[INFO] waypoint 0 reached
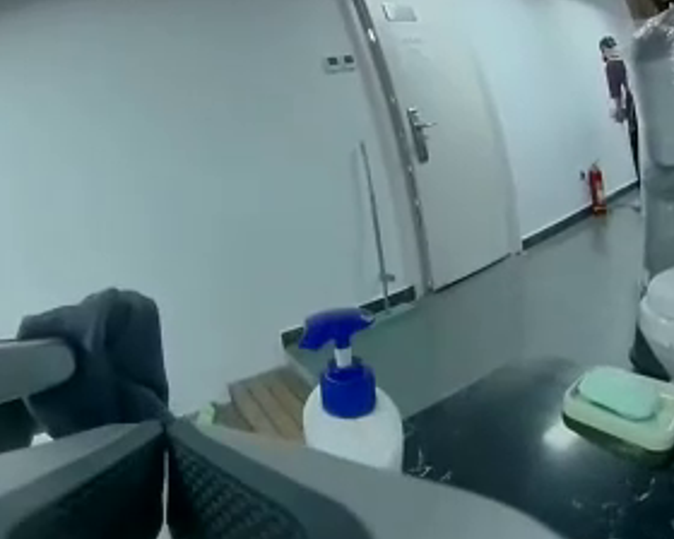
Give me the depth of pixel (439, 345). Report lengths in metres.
Its depth is about 1.95 m.

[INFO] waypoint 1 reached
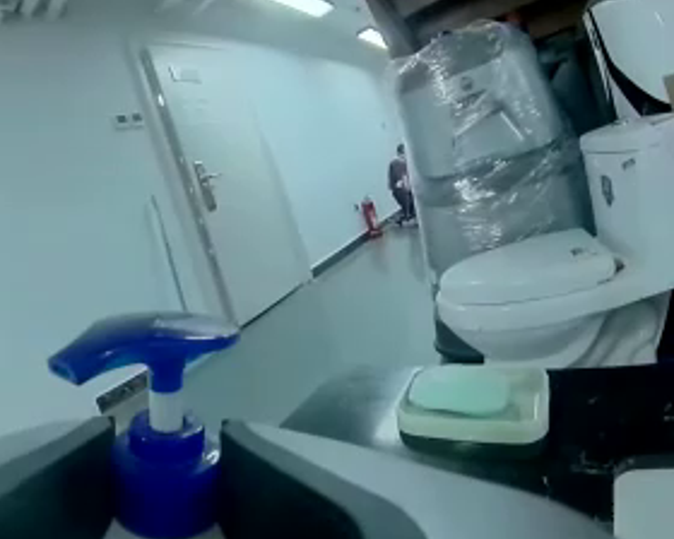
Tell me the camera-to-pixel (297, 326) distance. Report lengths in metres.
The camera is 2.40 m from pixel (297, 326).

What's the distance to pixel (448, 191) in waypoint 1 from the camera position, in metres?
Maybe 1.27 m.

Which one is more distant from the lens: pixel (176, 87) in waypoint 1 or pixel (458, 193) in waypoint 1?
I'd go with pixel (176, 87) in waypoint 1.

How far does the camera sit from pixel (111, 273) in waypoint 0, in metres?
That's 1.51 m.

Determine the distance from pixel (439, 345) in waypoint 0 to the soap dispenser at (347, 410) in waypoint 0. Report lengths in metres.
The distance is about 1.85 m.

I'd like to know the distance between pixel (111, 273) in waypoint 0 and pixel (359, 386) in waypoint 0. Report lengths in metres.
About 1.69 m.

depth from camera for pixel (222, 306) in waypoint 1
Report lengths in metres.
Depth: 2.22 m.

